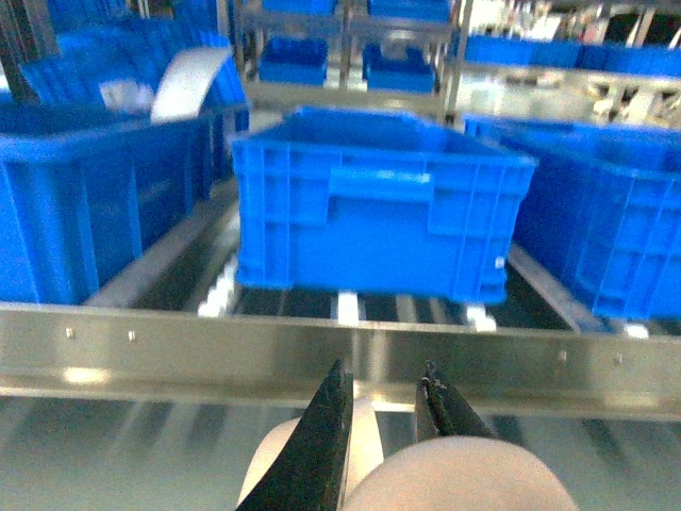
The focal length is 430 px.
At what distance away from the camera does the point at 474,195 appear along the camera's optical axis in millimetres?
439

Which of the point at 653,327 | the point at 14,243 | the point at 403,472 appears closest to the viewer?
the point at 403,472

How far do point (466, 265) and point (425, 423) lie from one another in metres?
0.407

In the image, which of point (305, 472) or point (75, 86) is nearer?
point (305, 472)

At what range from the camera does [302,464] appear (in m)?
0.067

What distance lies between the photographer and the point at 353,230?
46.4 centimetres

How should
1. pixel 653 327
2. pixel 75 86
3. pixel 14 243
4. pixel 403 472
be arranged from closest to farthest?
pixel 403 472, pixel 14 243, pixel 653 327, pixel 75 86

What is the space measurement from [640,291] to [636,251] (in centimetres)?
4.7

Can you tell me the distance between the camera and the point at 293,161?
43.2 centimetres

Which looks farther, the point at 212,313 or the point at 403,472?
the point at 212,313

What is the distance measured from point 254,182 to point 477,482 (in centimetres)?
42.3

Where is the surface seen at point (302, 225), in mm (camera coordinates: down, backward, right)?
(-43, -469, -53)

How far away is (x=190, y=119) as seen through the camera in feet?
2.162

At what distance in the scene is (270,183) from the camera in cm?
45.0

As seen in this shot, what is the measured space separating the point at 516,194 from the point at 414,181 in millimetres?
111

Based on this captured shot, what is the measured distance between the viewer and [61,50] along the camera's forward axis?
41.74 inches

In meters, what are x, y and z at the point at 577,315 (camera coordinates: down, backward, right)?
(0.054, -0.451, 0.239)

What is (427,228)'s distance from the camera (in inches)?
17.92

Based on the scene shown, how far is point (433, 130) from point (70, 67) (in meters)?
0.685

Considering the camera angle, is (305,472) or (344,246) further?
(344,246)

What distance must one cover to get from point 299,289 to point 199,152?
14.09 inches

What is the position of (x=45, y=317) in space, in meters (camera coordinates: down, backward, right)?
(0.049, -0.394, -0.283)

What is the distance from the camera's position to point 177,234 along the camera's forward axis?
60.2 centimetres
